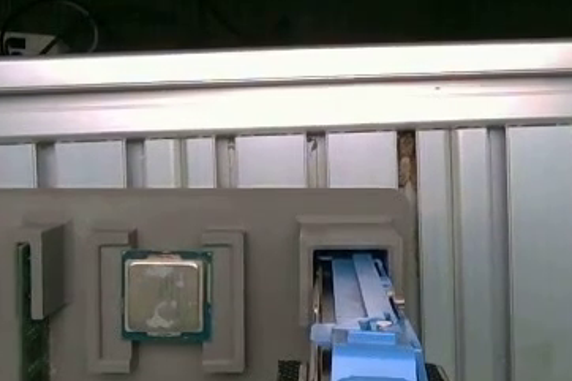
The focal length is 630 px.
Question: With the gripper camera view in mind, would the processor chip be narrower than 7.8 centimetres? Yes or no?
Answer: Yes.

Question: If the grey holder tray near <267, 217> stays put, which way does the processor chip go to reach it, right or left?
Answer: Right.

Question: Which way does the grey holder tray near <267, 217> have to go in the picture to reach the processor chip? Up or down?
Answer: Down.

